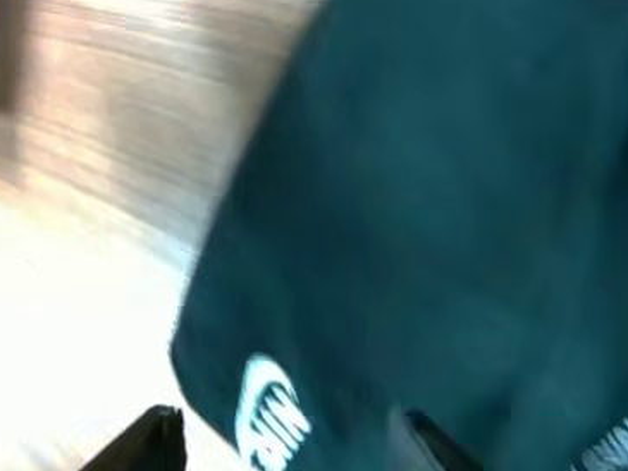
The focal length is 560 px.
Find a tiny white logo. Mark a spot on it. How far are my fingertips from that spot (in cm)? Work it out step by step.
Where the fingertips would meet: at (284, 433), depth ~ 9.5 cm
Tiny white logo: at (269, 422), depth ~ 17.6 cm
Forward = object depth - fingertip depth = 17.6 - 9.5 = 8.1 cm
Right of the fingertips ~ -0.5 cm
Down from the fingertips ~ 2.6 cm
Straight-line distance = sqrt(forward**2 + right**2 + down**2) = sqrt(8.1**2 + (-0.5)**2 + 2.6**2) = 8.5 cm
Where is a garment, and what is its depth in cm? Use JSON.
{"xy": [522, 250], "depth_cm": 13.8}
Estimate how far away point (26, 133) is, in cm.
28.0
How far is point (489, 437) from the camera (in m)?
0.14
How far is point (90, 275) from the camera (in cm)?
26.4
